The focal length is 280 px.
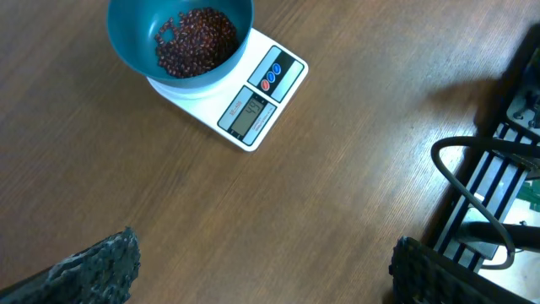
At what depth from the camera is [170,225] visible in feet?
1.206

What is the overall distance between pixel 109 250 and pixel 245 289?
1.026 ft

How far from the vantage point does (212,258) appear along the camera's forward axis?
0.360m

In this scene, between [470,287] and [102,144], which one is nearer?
[470,287]

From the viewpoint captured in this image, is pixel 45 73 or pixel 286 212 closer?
pixel 286 212

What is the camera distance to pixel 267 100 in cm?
38.1

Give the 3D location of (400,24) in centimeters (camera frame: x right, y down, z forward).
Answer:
(20.1, -19.9, 42.2)

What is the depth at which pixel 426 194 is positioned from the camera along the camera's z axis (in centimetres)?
37.5

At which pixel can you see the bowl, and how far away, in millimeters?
(126,52), 320 millimeters

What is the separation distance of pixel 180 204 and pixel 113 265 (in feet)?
1.001

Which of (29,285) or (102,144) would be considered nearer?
(29,285)

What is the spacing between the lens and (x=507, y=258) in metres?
0.334

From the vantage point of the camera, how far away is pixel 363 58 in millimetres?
411

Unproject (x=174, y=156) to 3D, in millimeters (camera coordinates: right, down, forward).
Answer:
(-135, 6, 385)

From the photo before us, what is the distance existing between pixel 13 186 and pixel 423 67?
614 millimetres

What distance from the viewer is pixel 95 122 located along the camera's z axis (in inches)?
15.56

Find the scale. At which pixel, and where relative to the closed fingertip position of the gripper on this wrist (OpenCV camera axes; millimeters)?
(252,110), offset (-24, -92, 283)

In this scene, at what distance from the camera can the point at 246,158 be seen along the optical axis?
15.12 inches

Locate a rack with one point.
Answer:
(485, 203)

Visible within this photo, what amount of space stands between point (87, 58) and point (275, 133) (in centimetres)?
31.0
